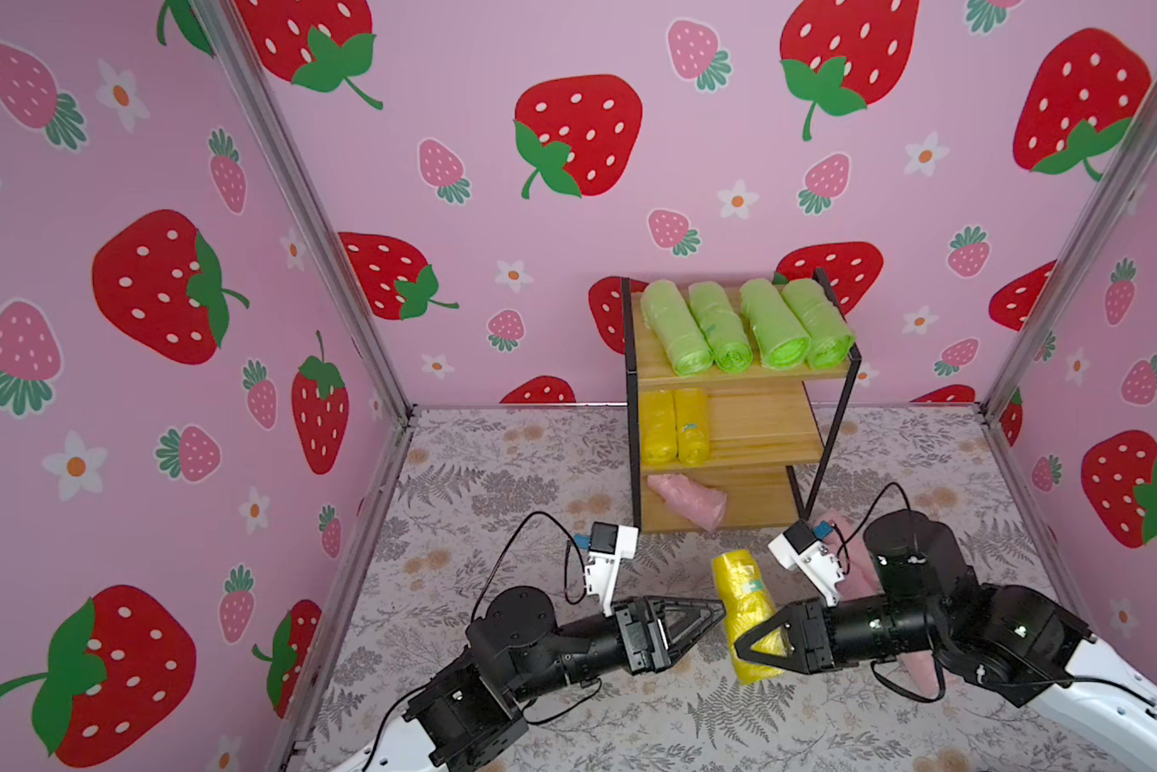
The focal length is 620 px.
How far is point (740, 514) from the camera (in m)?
1.05
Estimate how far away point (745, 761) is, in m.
0.82
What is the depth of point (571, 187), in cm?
93.8
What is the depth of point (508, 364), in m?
1.17
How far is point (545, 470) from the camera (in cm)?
113.8
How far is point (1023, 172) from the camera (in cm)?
91.1
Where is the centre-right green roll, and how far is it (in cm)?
(827, 337), 77.5 cm
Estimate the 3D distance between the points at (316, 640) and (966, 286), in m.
1.22
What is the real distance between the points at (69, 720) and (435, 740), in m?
0.37
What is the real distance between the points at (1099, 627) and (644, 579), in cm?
72.8
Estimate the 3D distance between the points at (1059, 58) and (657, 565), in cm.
89.4
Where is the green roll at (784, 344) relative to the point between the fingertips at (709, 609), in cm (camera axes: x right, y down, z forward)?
10.6, -29.9, 15.0
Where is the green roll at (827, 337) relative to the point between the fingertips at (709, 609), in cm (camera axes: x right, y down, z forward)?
15.8, -30.6, 14.2
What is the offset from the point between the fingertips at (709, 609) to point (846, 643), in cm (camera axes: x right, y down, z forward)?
12.2, 1.7, -6.3
